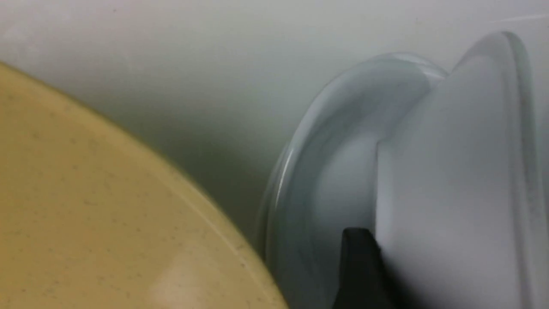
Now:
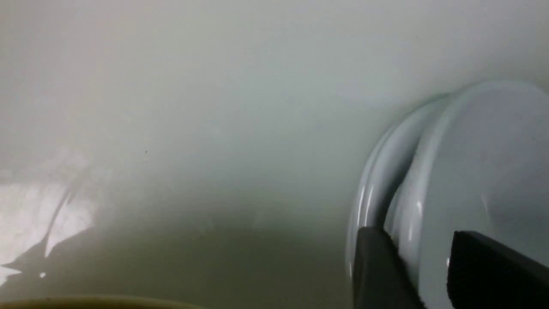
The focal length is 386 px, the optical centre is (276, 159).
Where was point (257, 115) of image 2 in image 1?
[238, 22]
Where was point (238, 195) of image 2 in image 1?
[190, 93]
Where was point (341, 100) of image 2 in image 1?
[325, 45]
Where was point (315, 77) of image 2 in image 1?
[309, 12]
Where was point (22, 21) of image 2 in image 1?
out of view
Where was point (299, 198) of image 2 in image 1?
[251, 121]
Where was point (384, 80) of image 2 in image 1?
[370, 44]
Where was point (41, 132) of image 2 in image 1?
out of view
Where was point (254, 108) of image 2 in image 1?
[239, 14]
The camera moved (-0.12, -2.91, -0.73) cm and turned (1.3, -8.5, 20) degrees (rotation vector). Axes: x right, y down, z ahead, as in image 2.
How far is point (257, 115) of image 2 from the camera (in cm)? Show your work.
Match in image 1: (238, 22)
Lens distortion: small
With the camera's turn undone = (238, 22) rotated by (-1.3, 8.5, -20) degrees = (252, 44)
Shift in y = 44 - 115 = -71 px
Pixels from centre = 44 - 159 = -115 px
Depth = (focal length × move down - pixels from centre × move ahead) / shift = (386 × (-2.91) - (-115) × (-0.73)) / (-71) = (-1123.26 - 83.95) / (-71) = -1207.21 / (-71) = 17.0 cm
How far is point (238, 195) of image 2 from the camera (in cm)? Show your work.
Match in image 1: (190, 93)
Lens distortion: small
With the camera's turn undone = (190, 93) rotated by (-1.3, 8.5, -20) degrees = (232, 126)
Shift in y = 126 - 195 = -69 px
Pixels from centre = 126 - 159 = -33 px
Depth = (focal length × move down - pixels from centre × move ahead) / shift = (386 × (-2.91) - (-33) × (-0.73)) / (-69) = (-1123.26 - 24.09) / (-69) = -1147.35 / (-69) = 16.6 cm
